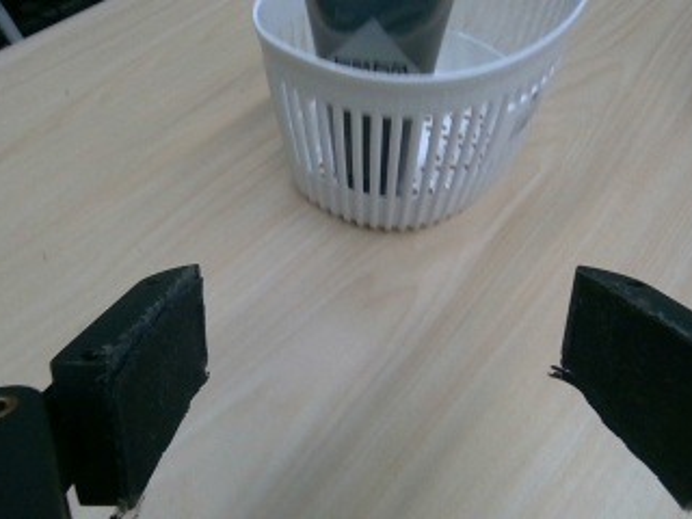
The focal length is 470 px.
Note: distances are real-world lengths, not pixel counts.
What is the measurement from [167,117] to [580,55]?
0.294 meters

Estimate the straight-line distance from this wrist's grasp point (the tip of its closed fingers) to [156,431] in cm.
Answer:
5.9

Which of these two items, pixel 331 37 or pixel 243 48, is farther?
pixel 243 48

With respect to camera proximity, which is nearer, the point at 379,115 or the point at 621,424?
the point at 621,424

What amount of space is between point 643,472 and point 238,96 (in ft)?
1.001

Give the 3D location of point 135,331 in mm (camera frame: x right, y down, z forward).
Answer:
(-31, 11, 69)

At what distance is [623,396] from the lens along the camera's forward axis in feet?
0.264

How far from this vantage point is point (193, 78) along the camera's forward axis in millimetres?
330

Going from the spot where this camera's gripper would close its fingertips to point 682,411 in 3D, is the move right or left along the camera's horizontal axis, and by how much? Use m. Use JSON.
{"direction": "right", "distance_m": 0.040}

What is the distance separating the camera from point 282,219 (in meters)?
0.260

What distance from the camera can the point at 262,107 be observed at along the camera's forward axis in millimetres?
311

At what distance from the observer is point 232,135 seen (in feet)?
0.976

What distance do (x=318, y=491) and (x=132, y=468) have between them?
0.136m

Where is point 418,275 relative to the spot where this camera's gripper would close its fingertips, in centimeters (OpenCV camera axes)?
(2.7, 0.2, 12.7)

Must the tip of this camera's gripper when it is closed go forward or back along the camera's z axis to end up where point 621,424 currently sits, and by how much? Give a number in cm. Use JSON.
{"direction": "back", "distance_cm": 3.1}

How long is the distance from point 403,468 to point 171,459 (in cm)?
9.6

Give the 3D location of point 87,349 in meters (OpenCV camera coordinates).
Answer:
(-0.036, 0.012, 0.064)

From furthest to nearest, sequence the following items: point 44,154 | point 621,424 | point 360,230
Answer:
point 44,154, point 360,230, point 621,424

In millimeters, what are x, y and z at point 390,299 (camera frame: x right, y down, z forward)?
(22, 20, 232)

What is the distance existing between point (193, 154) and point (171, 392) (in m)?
0.237

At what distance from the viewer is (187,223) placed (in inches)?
10.23

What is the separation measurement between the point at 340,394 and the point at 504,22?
23.0cm

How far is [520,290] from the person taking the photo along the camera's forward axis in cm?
23.4

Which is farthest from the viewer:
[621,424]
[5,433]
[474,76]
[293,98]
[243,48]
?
[243,48]

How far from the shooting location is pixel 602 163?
0.280 meters

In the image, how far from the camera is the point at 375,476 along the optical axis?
189mm

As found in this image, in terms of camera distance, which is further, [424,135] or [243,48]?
[243,48]
